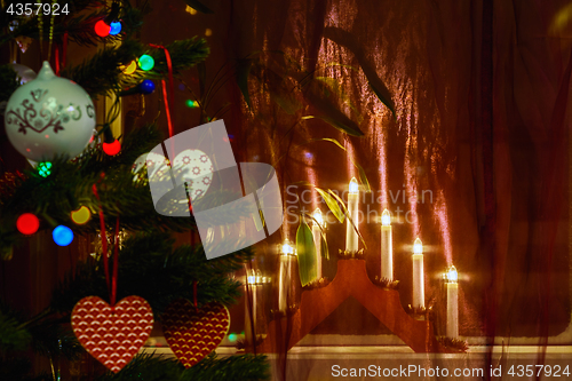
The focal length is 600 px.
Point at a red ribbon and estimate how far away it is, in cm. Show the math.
Location: (105, 253)
Edges: (95, 184), (113, 307)
Size in the image = √((113 - 95)² + (307 - 184)²) = 124 px
Actual size ≈ 11.4 cm
Depth = focal length · actual size / size in the image = 600 · 11.4 / 124 = 55.2 cm
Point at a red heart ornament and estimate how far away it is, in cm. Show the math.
Location: (112, 328)
Edges: (72, 326), (150, 330)
Size in the image = √((150 - 72)² + (330 - 326)²) = 78 px
Actual size ≈ 7.2 cm
Depth = focal length · actual size / size in the image = 600 · 7.2 / 78 = 55.4 cm
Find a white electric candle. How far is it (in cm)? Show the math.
Location: (354, 217)
Edges: (351, 252), (354, 177)
Size in the image = √((354 - 351)² + (252 - 177)²) = 75 px
Actual size ≈ 13.8 cm
Depth = focal length · actual size / size in the image = 600 · 13.8 / 75 = 110.4 cm
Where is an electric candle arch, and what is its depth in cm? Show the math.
Location: (386, 260)
Edges: (287, 239), (457, 290)
Size in the image = √((457 - 287)² + (290 - 239)²) = 177 px
Actual size ≈ 32.7 cm
Depth = focal length · actual size / size in the image = 600 · 32.7 / 177 = 110.8 cm
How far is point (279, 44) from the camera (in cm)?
112.8
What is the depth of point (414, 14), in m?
1.14
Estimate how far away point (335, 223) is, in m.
1.12
